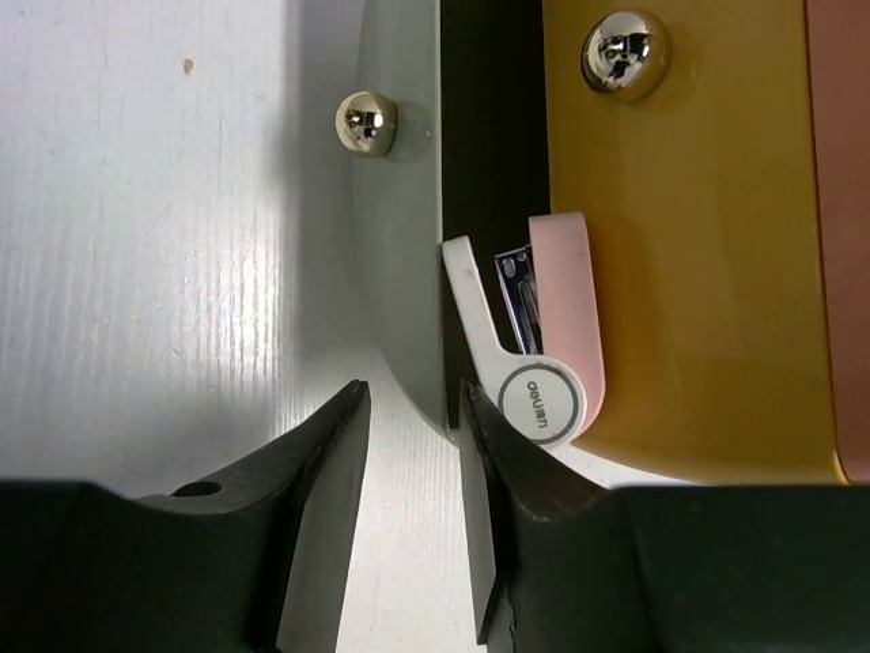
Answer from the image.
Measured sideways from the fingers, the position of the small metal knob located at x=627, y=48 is 55 millimetres right.
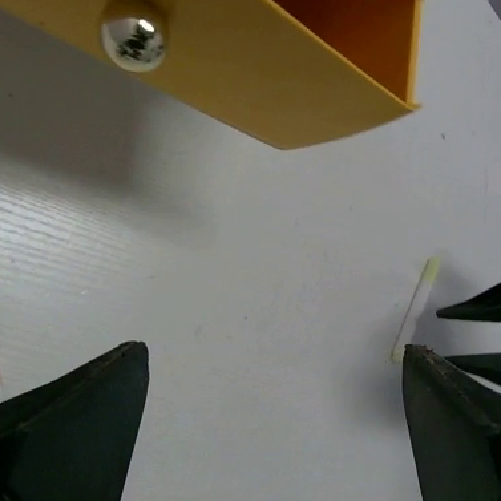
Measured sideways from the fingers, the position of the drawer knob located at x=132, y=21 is 45 millimetres left.
